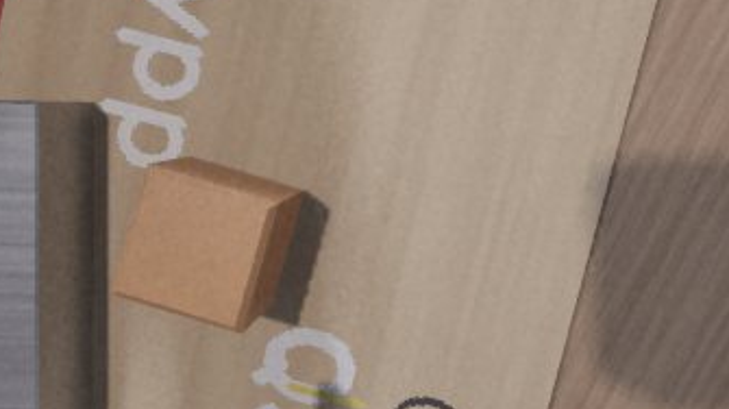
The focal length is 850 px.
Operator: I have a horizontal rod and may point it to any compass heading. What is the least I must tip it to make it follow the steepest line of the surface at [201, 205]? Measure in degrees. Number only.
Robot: 0
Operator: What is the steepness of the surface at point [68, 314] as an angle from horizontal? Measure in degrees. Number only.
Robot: 90
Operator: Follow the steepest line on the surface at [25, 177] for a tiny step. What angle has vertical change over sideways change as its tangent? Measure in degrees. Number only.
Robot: 3
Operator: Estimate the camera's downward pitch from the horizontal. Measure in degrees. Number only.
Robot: 80
